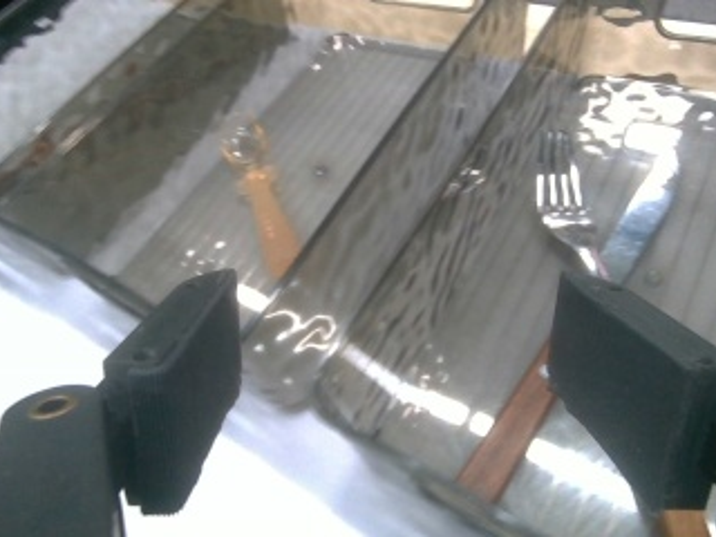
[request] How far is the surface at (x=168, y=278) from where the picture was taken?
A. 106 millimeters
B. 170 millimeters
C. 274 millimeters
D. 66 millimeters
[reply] C. 274 millimeters
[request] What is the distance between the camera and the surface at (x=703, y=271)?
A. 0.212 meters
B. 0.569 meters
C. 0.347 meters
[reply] A. 0.212 meters
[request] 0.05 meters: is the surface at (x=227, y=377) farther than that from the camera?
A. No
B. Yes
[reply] B. Yes
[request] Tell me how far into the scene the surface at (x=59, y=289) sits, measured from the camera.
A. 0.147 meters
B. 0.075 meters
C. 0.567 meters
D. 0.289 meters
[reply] D. 0.289 meters
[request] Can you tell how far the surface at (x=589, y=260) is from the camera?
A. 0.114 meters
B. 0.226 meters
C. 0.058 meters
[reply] B. 0.226 meters
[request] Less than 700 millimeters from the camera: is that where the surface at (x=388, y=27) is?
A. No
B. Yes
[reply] B. Yes
